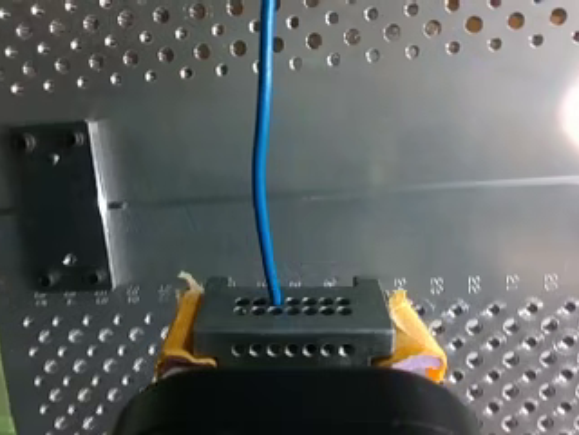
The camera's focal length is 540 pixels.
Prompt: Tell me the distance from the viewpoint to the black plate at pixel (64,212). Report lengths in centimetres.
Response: about 32.0 centimetres

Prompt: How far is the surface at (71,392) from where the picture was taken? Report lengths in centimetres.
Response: about 34.7 centimetres

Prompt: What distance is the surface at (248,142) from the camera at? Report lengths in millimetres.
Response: about 302 millimetres

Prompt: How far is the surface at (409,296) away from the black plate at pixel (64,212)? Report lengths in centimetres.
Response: about 20.6 centimetres

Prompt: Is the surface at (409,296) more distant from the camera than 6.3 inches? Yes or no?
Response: yes

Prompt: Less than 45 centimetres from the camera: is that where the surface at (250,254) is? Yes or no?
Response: yes

